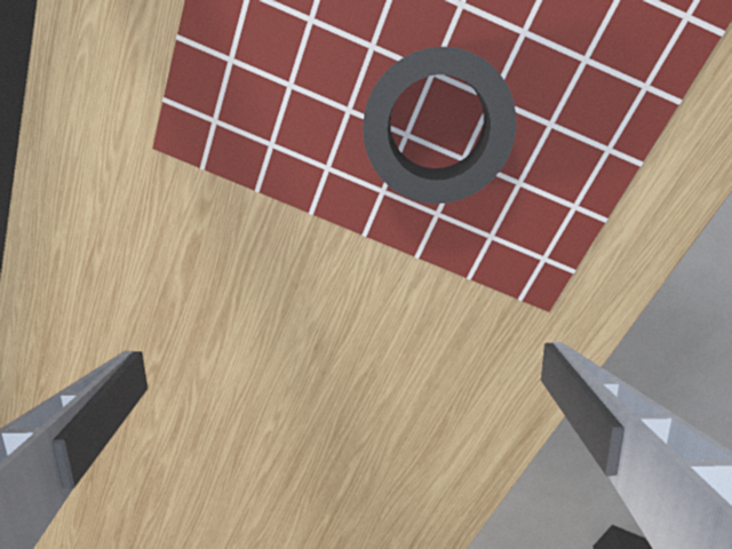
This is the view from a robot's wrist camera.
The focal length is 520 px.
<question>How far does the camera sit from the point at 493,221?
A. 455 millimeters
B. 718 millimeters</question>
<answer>A</answer>
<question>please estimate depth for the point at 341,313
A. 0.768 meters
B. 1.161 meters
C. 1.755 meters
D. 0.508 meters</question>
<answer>D</answer>
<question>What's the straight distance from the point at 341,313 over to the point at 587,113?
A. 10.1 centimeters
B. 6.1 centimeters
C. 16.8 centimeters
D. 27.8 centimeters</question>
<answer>D</answer>
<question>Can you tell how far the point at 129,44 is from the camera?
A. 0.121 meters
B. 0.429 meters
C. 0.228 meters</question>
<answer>B</answer>
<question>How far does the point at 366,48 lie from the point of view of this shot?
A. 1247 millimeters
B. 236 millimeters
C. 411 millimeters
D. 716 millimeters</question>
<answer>C</answer>
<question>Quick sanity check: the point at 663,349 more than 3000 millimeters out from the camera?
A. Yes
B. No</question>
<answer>B</answer>
